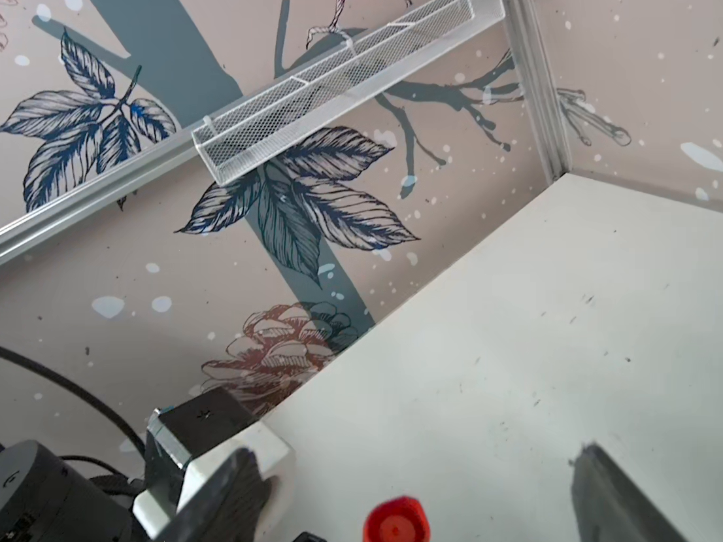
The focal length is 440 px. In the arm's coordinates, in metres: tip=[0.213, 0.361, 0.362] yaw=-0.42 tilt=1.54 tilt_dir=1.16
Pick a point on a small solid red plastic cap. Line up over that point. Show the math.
Small solid red plastic cap: pixel (395, 527)
Where the gripper would land: (444, 522)
Gap right in the picture: about -0.011 m
Gap up in the picture: about 0.000 m
Picture right, in the arm's axes = (cos(yaw), sin(yaw)) = (cos(-0.42), sin(-0.42)) = (0.913, -0.408)
Picture up, in the arm's axes = (-sin(yaw), cos(yaw)) = (0.408, 0.913)
Move = gap right * picture right + gap up * picture up = -0.011 * (0.913, -0.408) + 0.000 * (0.408, 0.913) = (-0.010, 0.004) m
Goal = tip + move = (0.213, 0.361) + (-0.010, 0.004) = (0.203, 0.365) m
Distance to move = sqrt((-0.010)^2 + 0.004^2) = 0.011 m
Already lined up (within 0.02 m)? 0.011 < 0.02, so yes
